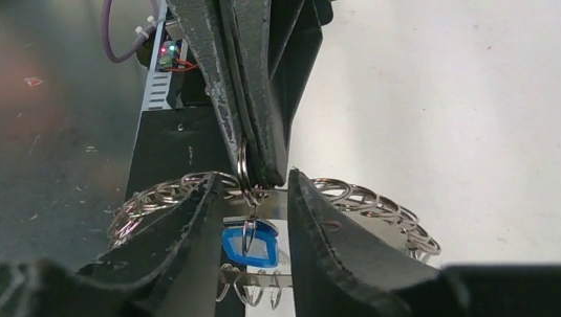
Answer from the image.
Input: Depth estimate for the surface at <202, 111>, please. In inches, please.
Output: Its depth is about 19.7 inches.
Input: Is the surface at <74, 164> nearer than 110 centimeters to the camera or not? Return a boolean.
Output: true
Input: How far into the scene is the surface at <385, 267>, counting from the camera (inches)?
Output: Roughly 3.0 inches from the viewpoint.
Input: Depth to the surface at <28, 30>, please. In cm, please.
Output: Roughly 58.5 centimeters.
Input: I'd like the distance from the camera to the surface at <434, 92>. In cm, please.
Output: The surface at <434, 92> sits about 49.5 centimeters away.
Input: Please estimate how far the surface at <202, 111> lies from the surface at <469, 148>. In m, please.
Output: About 0.281 meters apart.
